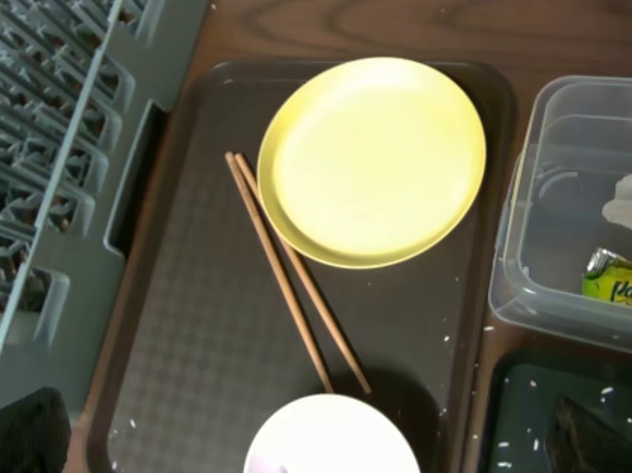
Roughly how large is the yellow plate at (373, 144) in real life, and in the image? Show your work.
Physical span ≈ 18.4 cm
Edges: (259, 163), (484, 163)
Span in the image = 484 − 259 = 225 px
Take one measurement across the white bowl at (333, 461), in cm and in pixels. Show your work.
Physical span ≈ 11.3 cm
Edges: (246, 461), (415, 461)
Span in the image = 415 − 246 = 169 px
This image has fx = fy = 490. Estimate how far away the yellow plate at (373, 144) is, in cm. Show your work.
Depth = focal length × physical span / span in the image = 490 × 18.4 / 225 = 40.1 cm
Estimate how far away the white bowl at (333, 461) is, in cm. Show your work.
Depth = focal length × physical span / span in the image = 490 × 11.3 / 169 = 32.8 cm
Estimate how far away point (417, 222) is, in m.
0.39
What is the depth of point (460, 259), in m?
0.37
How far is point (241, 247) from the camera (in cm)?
42.7
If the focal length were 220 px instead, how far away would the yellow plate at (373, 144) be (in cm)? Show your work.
Depth = focal length × physical span / span in the image = 220 × 18.4 / 225 = 18.0 cm
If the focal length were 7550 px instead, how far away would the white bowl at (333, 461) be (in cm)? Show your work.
Depth = focal length × physical span / span in the image = 7550 × 11.3 / 169 = 504.8 cm
